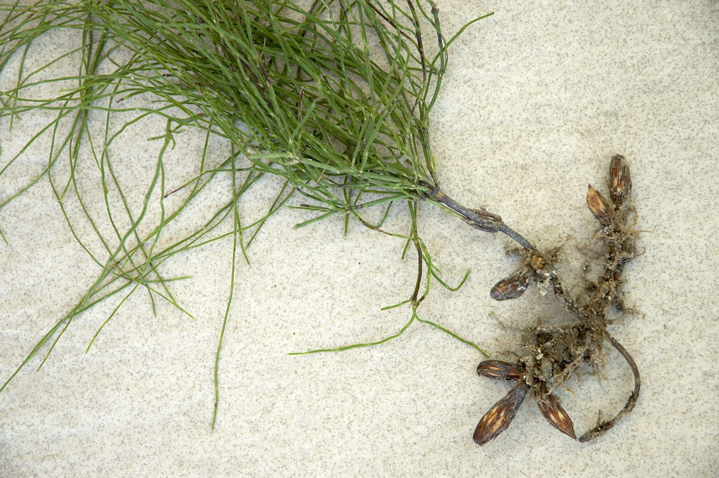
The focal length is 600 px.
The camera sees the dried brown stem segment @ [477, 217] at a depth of eighteen centimetres.
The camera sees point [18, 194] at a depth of nineteen centimetres.
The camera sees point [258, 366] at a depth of nineteen centimetres.
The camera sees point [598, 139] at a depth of eighteen centimetres.
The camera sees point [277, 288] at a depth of nineteen centimetres.
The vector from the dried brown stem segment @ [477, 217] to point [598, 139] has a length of five centimetres.
